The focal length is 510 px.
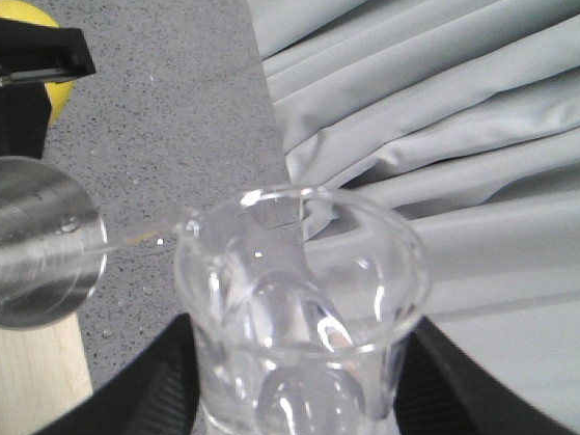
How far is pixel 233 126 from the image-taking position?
547 millimetres

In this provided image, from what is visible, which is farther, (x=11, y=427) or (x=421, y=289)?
(x=11, y=427)

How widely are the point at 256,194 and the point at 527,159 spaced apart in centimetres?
40.1

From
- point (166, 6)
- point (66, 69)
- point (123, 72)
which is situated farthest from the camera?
point (166, 6)

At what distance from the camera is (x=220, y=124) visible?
1.728 ft

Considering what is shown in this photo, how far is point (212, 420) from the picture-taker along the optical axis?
9.1 cm

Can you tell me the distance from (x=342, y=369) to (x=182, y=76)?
1.471 ft

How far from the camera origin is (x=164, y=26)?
485mm

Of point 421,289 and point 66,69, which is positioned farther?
point 421,289

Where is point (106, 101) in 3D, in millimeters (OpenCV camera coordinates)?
(-144, -92, 406)

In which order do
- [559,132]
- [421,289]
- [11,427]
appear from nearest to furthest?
[421,289] < [11,427] < [559,132]

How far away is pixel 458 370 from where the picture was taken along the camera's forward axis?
88mm

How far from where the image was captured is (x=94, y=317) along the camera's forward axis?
358mm

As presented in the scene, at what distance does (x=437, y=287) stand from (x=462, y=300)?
30 millimetres

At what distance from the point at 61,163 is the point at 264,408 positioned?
12.69 inches

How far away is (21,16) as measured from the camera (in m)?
0.266

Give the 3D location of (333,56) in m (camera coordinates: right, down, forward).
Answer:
(0.049, -0.182, 0.572)

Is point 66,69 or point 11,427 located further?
point 11,427

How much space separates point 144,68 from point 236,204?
0.356 metres

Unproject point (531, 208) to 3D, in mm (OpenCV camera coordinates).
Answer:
(231, -9, 482)

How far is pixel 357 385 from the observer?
90 millimetres

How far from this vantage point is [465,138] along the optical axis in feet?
1.612

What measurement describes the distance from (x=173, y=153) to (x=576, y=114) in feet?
1.184
